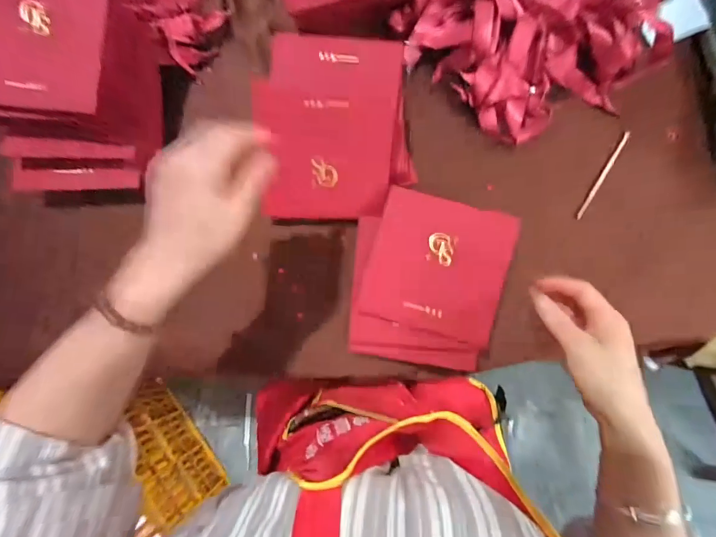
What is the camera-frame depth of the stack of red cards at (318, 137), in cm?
38.9
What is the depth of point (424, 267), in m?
0.380
